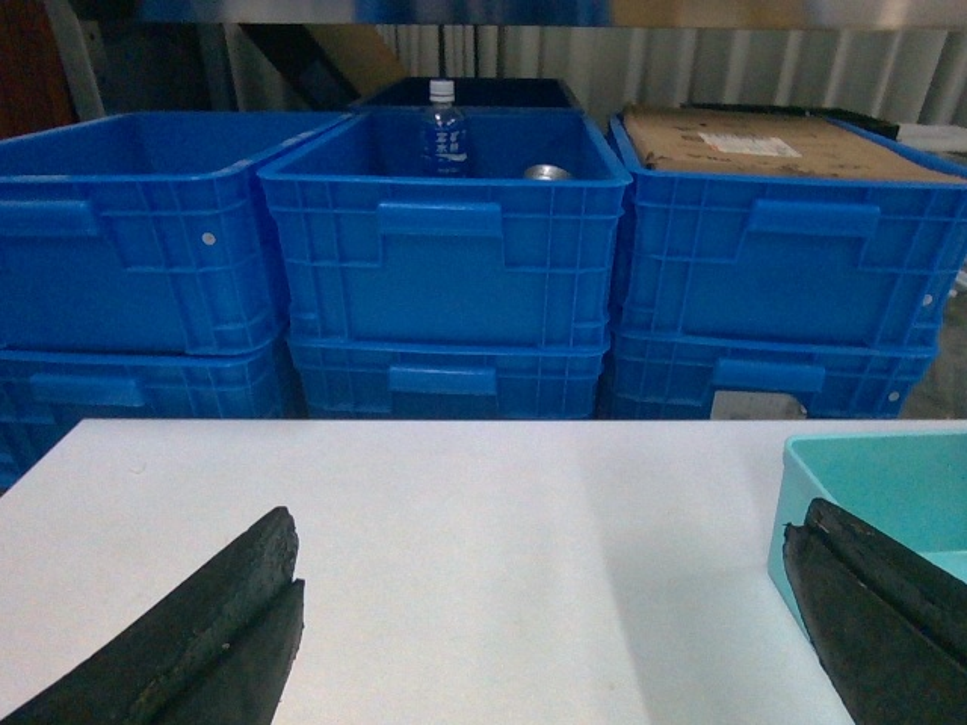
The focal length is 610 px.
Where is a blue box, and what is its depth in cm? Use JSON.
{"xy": [491, 257], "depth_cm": 53.5}
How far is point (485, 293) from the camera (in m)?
0.556
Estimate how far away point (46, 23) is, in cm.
82.3
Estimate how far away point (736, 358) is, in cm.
61.1
